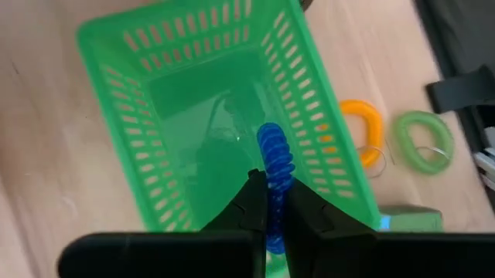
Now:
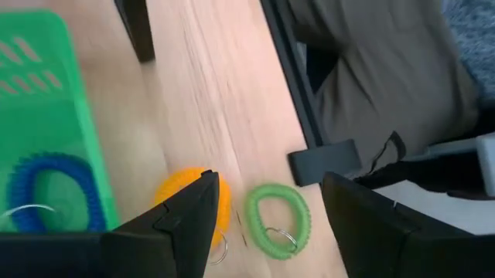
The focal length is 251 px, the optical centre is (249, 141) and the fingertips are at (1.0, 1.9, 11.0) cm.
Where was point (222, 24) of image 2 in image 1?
out of view
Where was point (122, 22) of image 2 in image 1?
out of view
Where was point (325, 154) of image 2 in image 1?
[462, 82]
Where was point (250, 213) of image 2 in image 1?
[400, 135]
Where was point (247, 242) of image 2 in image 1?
[395, 162]
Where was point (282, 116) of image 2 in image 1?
[417, 51]
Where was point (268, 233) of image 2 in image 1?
[419, 151]
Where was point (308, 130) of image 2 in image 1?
[443, 63]
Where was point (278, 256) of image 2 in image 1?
[428, 171]
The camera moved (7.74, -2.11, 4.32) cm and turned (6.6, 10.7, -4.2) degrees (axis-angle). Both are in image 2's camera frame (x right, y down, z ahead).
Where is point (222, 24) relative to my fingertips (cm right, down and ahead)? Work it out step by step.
Same point in image 1: out of view, so can't triangulate
Depth ≈ 18.9 cm
Right of the camera = (x − centre x) × depth / focal length = (222 − 249) × 18.9 / 251 = -2.0 cm
Down from the camera = (y − centre y) × depth / focal length = (24 − 141) × 18.9 / 251 = -8.8 cm
From the fingertips = (right, down, depth) − fingertips = (-2.0, -8.8, 18.9) − (1.0, 1.9, 11.0) = (-3.0, -10.7, 7.9) cm
If I closed now, would that point be between the fingertips? no
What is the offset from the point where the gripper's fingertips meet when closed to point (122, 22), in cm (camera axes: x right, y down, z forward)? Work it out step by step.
Same point in image 1: out of view, so can't triangulate
Depth ≈ 16.6 cm
Right of the camera ≈ -8.5 cm
Down from the camera ≈ -8.0 cm
From the fingertips = (right, down, depth) − fingertips = (-8.5, -8.0, 16.6) − (1.0, 1.9, 11.0) = (-9.5, -9.9, 5.6) cm
If I closed now, would that point be between the fingertips? no
